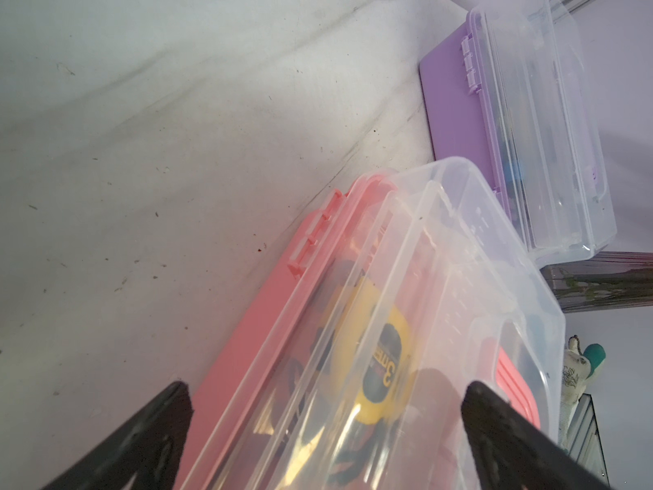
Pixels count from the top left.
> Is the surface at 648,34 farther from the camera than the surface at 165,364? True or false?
True.
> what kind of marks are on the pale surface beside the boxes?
small dark specks and faint grey streaks
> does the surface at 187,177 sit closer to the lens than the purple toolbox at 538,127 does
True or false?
True.
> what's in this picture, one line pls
A gripper's view of a pink box and a purple box, both with clear lids, on a whitish surface.
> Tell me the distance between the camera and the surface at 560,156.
277 mm.
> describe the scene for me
Two plastic boxes with clear lids sit on a pale, speckled surface, one with a pink base up close and one with a purple base further back. A yellow item with a dark label shows through the lid of the pink one. Two dark gripper fingers reach in from the bottom of the view.
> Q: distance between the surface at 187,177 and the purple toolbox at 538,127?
330 mm.
